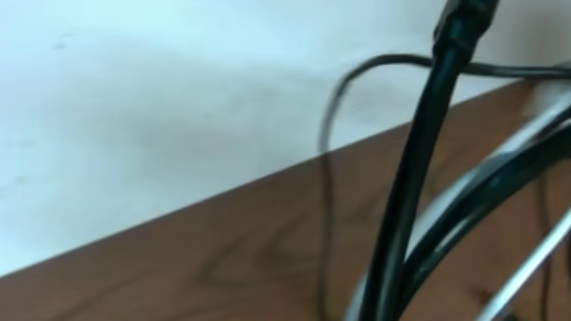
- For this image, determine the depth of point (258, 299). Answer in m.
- Approximately 0.582 m.
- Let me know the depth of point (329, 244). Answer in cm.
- Approximately 60.4 cm.
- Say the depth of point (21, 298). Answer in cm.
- Approximately 63.8 cm.
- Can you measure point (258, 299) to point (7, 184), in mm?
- Approximately 280 mm.
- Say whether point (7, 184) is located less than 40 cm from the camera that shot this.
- No.
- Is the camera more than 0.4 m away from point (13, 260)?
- Yes.
